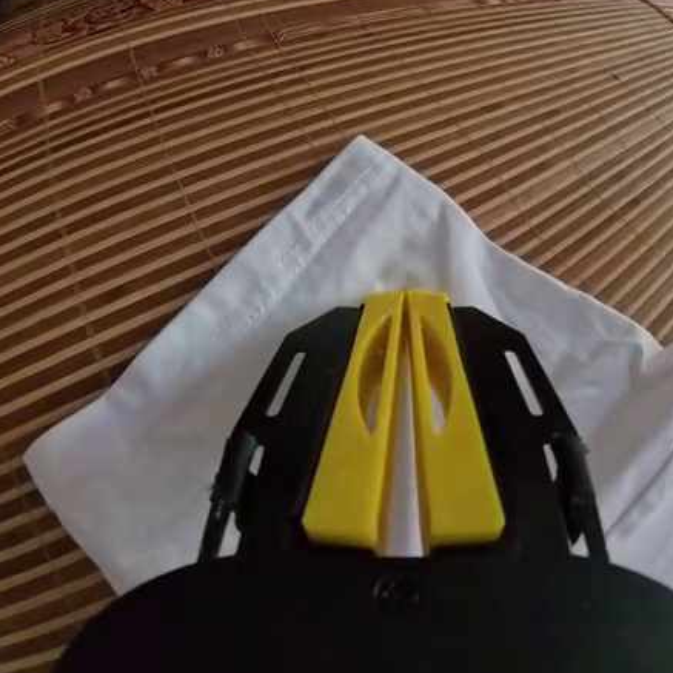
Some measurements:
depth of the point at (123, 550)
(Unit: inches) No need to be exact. 8 in
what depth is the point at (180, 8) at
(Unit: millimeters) 339 mm
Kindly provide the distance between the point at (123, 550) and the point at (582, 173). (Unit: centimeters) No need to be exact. 41 cm
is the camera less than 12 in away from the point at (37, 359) yes
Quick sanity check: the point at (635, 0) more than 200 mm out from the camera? yes
